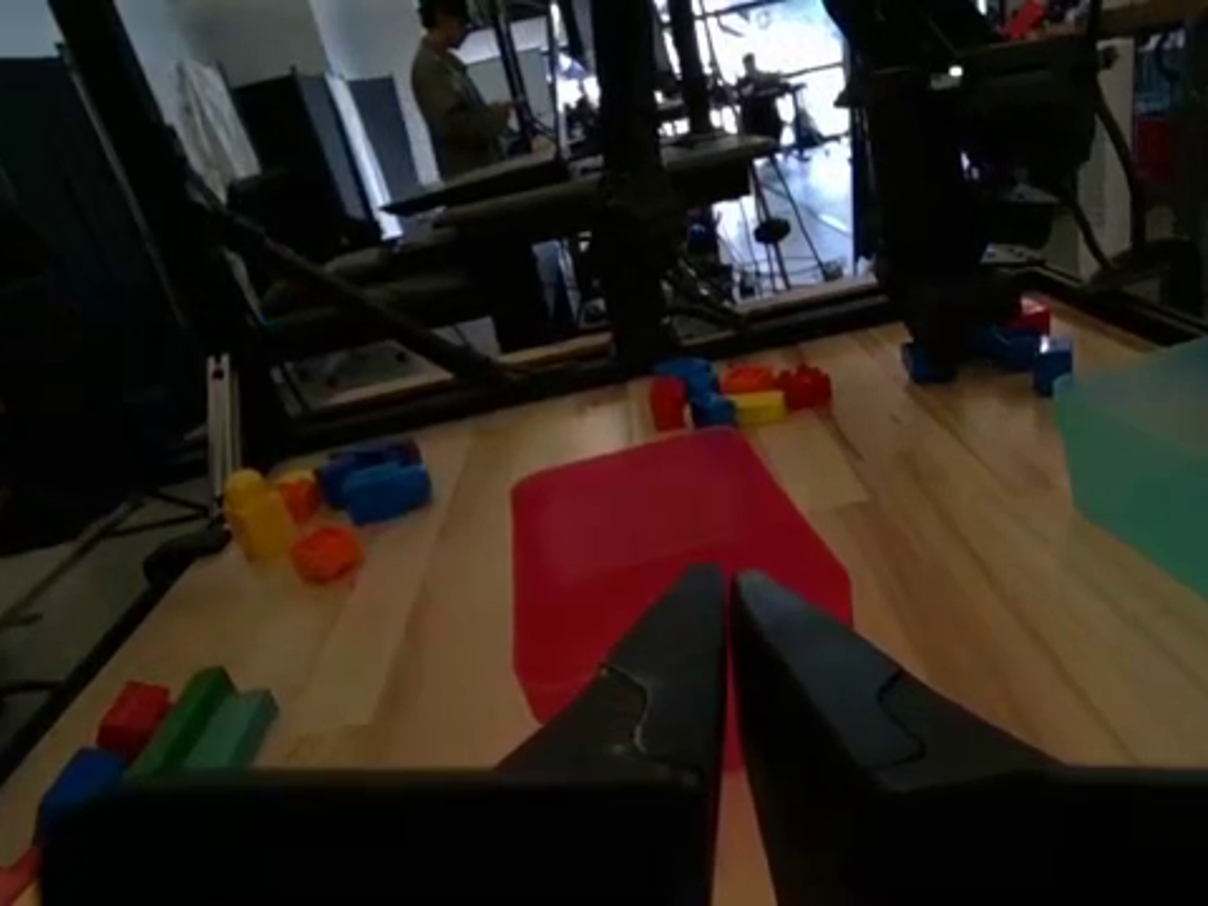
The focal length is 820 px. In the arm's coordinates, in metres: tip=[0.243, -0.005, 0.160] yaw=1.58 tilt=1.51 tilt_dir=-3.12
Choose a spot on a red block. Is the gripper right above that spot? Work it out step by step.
Red block: pixel (129, 726)
Where the gripper would land: below the image
Gap right in the image ~ -0.294 m
Gap up in the image ~ 0.199 m
Image right, in the arm's axes = (cos(yaw), sin(yaw)) = (cos(1.58), sin(1.58)) = (-0.009, 1.000)
Image up, in the arm's axes = (-sin(yaw), cos(yaw)) = (-1.000, -0.009)
Move = gap right * image right + gap up * image up = -0.294 * (-0.009, 1.000) + 0.199 * (-1.000, -0.009) = (-0.196, -0.296) m
New position = tip + move = (0.243, -0.005) + (-0.196, -0.296) = (0.047, -0.301) m
Distance to move = sqrt((-0.196)**2 + (-0.296)**2) = 0.355 m
Lined up (within 0.02 m)? 0.355 >= 0.02, so no
